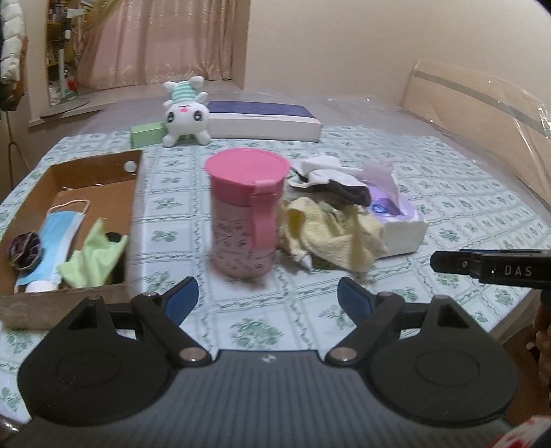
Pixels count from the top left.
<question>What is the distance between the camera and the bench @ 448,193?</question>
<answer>57 centimeters</answer>
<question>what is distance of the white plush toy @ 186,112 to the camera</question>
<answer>60 centimeters</answer>
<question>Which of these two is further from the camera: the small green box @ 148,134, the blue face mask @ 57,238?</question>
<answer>The small green box</answer>
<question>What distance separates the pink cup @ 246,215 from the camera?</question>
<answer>26 centimeters</answer>
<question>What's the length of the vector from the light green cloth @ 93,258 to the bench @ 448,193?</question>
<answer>77 centimeters</answer>
